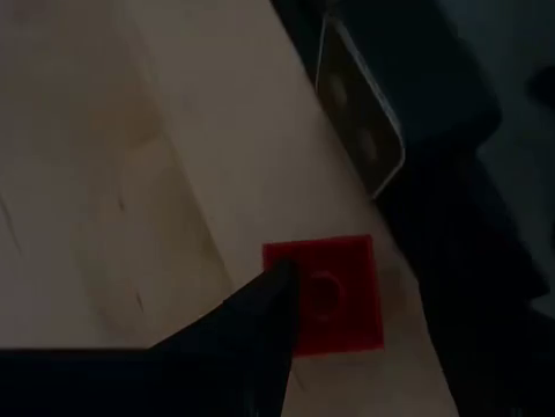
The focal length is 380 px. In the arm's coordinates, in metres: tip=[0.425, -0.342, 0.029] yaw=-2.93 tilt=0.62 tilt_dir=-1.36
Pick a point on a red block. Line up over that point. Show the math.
Red block: at (340, 295)
Where the gripper would land: (365, 277)
Gap right in the picture: about -0.008 m
Gap up in the picture: about -0.005 m
Picture right, in the arm's axes = (cos(yaw), sin(yaw)) = (cos(-2.93), sin(-2.93)) = (-0.978, -0.210)
Picture up, in the arm's axes = (-sin(yaw), cos(yaw)) = (0.210, -0.978)
Move = gap right * picture right + gap up * picture up = -0.008 * (-0.978, -0.210) + (-0.005) * (0.210, -0.978) = (0.007, 0.007) m
Target = tip + move = (0.425, -0.342) + (0.007, 0.007) = (0.432, -0.335) m
Length of the move = sqrt(0.007^2 + 0.007^2) = 0.010 m
Lined up already (within 0.02 m)? 0.010 < 0.02, so yes
